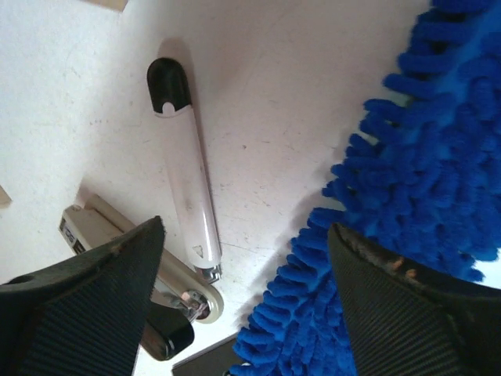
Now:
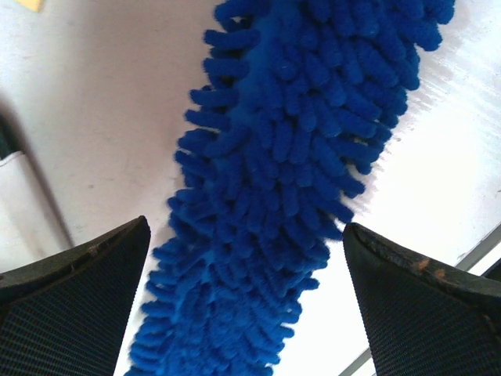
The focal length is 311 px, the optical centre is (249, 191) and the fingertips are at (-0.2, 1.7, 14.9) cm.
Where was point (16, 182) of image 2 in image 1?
[182, 134]
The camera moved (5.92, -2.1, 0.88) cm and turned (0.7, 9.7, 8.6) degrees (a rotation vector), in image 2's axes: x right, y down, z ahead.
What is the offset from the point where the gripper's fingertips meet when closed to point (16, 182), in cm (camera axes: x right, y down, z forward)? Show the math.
Same point in image 1: (182, 134)
Lens distortion: small
Corrected for the turn = (182, 134) rotated by (-0.7, -9.7, -8.6) degrees = (117, 150)
Shift in x = 117 - 16 = 101 px
Pixels from centre = 117 - 249 = -132 px
Depth = (focal length * move right - pixels from centre * move ahead) / shift = (311 * 5.92 - (-132) * 0.88) / 101 = (1841.12 - (-116.16)) / 101 = 1957.28 / 101 = 19.4 cm
Right of the camera ≈ -14.8 cm
Down from the camera ≈ -0.5 cm
Offset = (right, down, depth) - fingertips = (-14.8, -0.5, 19.4) - (-0.2, 1.7, 14.9) = (-14.6, -2.2, 4.5) cm
Between the fingers? no
